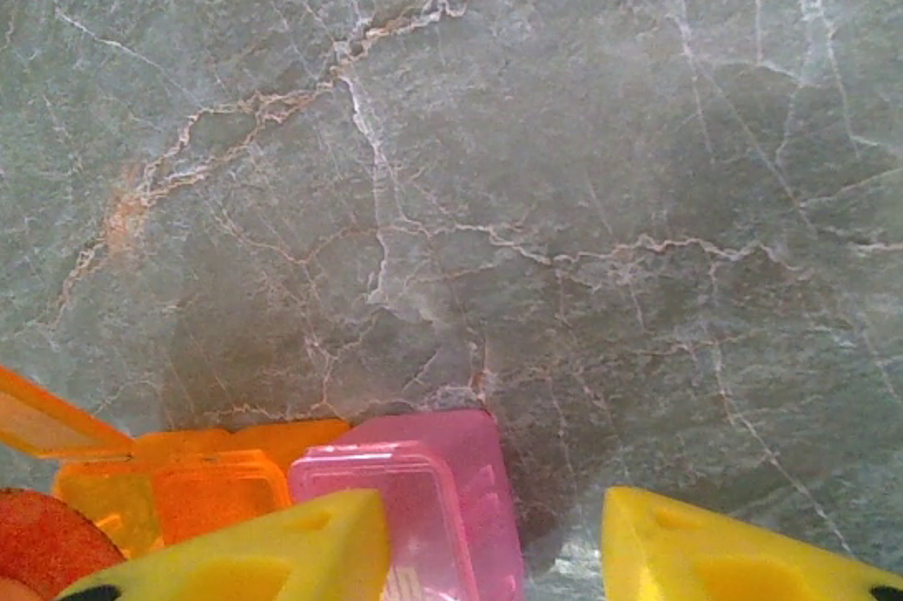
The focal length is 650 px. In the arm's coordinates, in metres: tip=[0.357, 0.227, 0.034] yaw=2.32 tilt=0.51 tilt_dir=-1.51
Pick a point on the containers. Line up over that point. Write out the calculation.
Containers: at (438, 530)
Spot straight below the gripper: (496, 516)
Gap right in the picture ≈ -0.006 m
Gap up in the picture ≈ -0.001 m
Picture right, in the arm's axes = (cos(yaw), sin(yaw)) = (cos(2.32), sin(2.32)) = (-0.681, 0.732)
Picture up, in the arm's axes = (-sin(yaw), cos(yaw)) = (-0.732, -0.681)
Move = gap right × picture right + gap up × picture up = -0.006 × (-0.681, 0.732) + (-0.001) × (-0.732, -0.681) = (0.005, -0.004) m
New position = tip + move = (0.357, 0.227) + (0.005, -0.004) = (0.362, 0.223) m
Length of the move = √(0.005² + (-0.004)²) = 0.006 m
Already lined up (within 0.02 m)? 0.006 < 0.02, so yes
